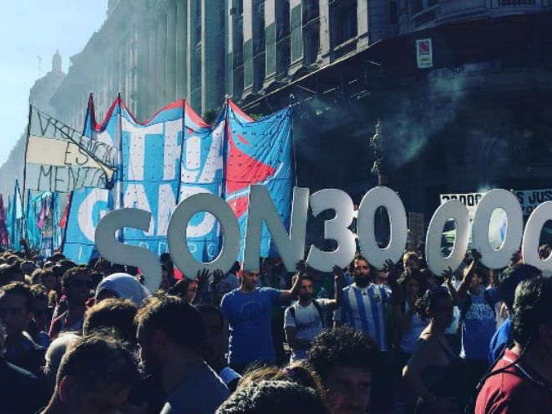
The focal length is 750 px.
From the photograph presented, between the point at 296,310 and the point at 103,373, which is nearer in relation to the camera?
the point at 103,373

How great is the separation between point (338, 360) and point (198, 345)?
0.66 metres

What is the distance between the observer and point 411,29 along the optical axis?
23.0 m

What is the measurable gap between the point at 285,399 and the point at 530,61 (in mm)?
19988

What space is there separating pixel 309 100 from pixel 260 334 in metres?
19.4

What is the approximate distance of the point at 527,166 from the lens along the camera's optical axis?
20832 mm

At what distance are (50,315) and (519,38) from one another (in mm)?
15806

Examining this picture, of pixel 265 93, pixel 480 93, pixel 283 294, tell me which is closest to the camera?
pixel 283 294

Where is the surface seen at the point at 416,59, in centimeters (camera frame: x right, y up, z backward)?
(393, 412, -2095)

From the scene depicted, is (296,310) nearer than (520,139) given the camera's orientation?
Yes

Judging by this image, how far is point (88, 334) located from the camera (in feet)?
11.4

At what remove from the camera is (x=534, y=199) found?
15.3 metres

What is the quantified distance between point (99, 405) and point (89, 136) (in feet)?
39.4

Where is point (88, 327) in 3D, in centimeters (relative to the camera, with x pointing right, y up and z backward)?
(-100, -64, -400)

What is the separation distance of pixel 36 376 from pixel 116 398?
5.96 ft

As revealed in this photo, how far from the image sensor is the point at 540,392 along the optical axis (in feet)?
9.98

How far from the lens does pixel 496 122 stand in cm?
2079

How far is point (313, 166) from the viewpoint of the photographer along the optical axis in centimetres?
2834

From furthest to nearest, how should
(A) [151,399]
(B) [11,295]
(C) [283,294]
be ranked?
(C) [283,294] → (B) [11,295] → (A) [151,399]

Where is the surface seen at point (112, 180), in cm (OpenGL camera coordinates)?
(-272, 45, -1245)

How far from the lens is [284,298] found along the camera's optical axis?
24.4 feet

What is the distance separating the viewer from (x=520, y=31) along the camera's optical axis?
20.0 metres

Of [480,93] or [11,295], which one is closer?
[11,295]
